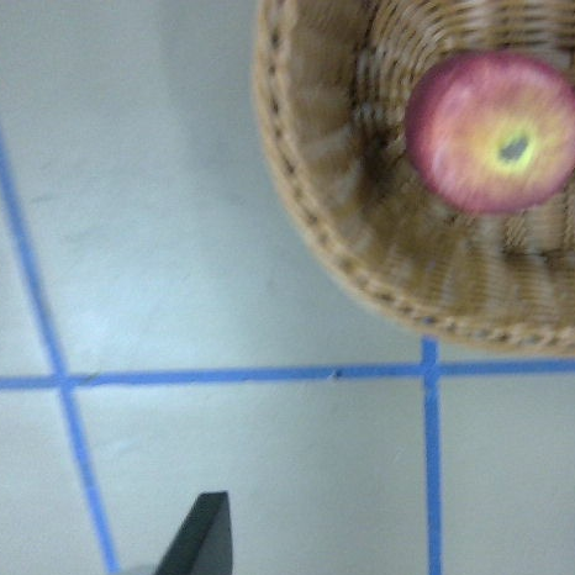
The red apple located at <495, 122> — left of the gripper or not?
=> No.
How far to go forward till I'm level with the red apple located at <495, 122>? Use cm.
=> 9.0 centimeters.
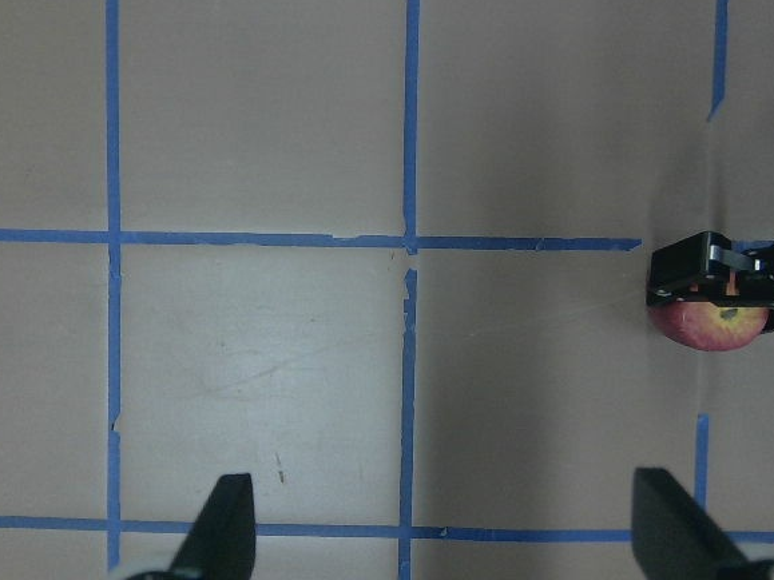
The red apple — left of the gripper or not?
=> No.
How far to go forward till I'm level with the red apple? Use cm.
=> 27.8 centimeters.
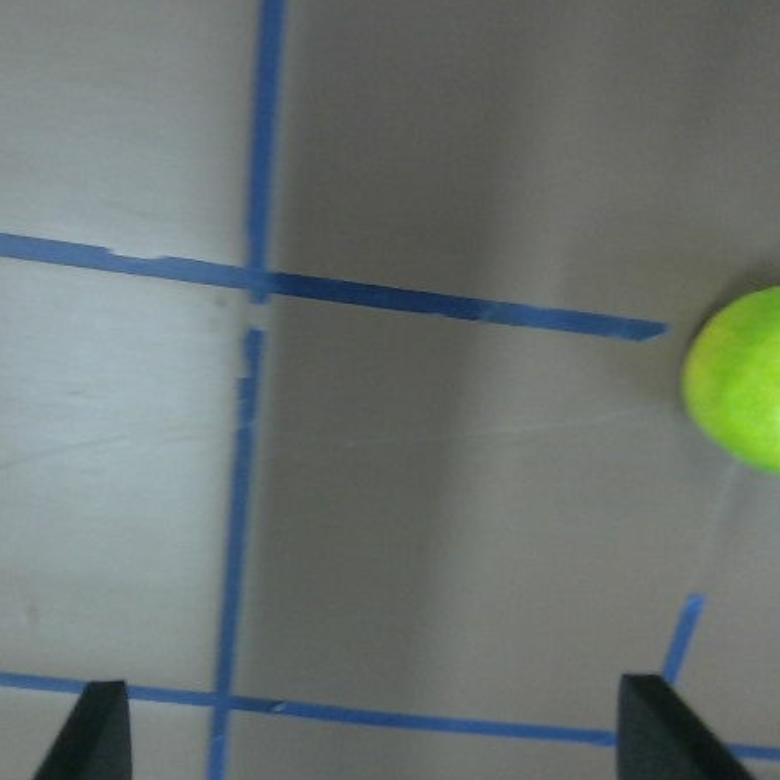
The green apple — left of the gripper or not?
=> No.
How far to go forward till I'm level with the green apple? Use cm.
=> 16.8 centimeters.
